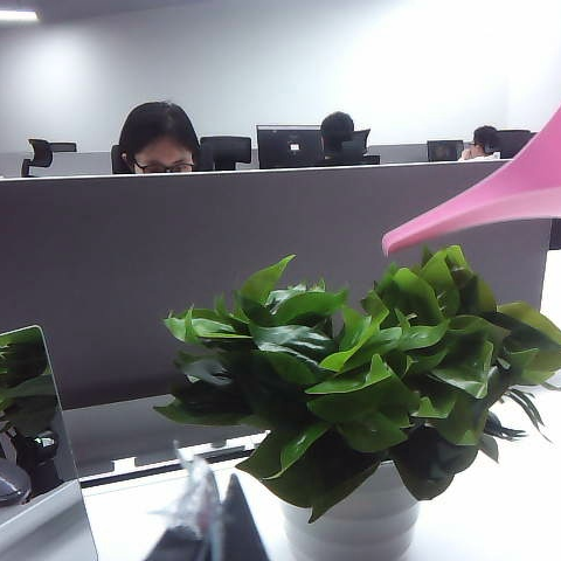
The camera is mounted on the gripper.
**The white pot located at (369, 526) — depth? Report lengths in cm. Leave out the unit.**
44.6

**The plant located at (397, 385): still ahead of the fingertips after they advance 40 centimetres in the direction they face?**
no

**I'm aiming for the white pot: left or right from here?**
right

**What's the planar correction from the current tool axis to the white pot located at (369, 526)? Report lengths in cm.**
9.1 right, then 31.6 down

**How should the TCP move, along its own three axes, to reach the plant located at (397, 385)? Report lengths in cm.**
8.3 right, then 12.4 down, then 17.8 forward

